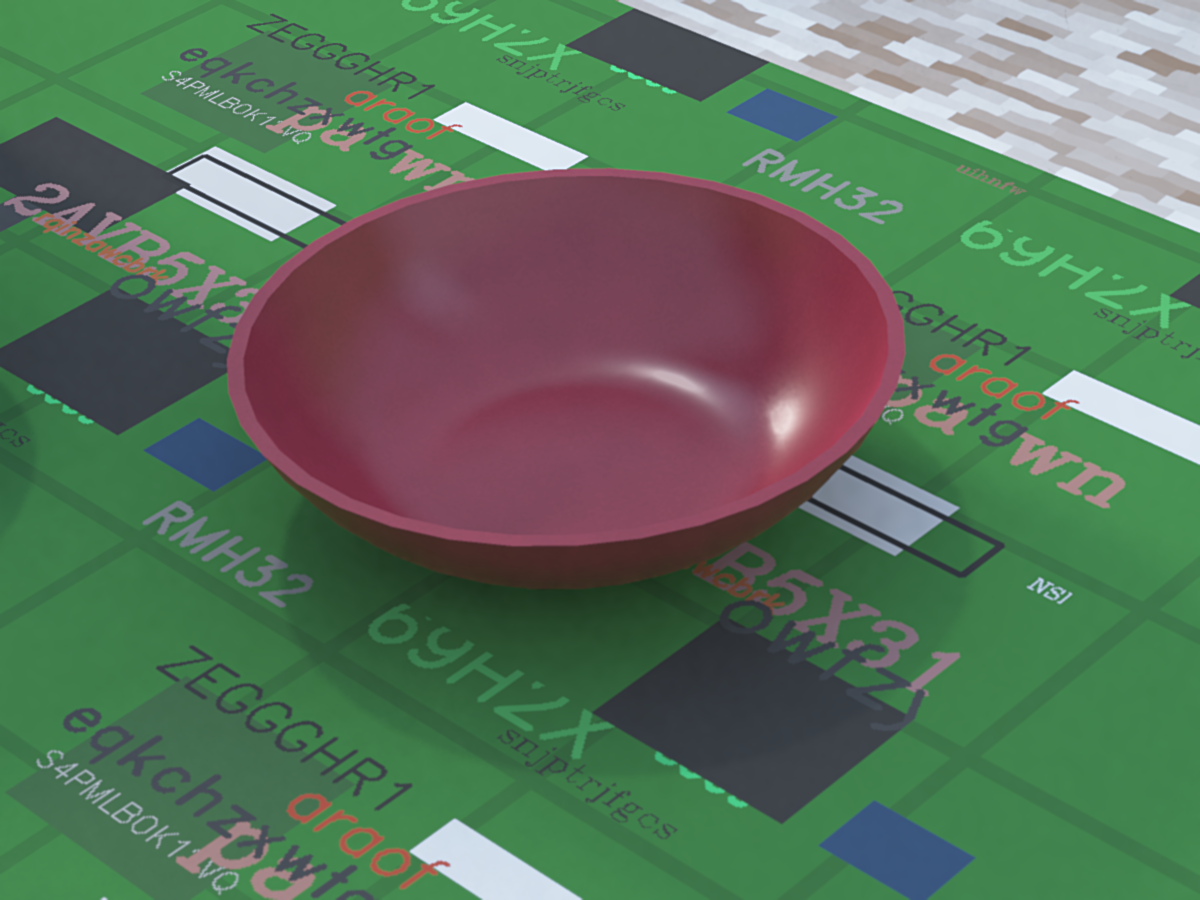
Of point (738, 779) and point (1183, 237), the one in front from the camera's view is point (738, 779).
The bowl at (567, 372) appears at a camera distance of 603 millimeters.
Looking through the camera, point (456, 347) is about 603 millimeters away.
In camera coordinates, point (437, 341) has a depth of 602 millimeters.
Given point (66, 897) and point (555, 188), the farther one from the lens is point (555, 188).
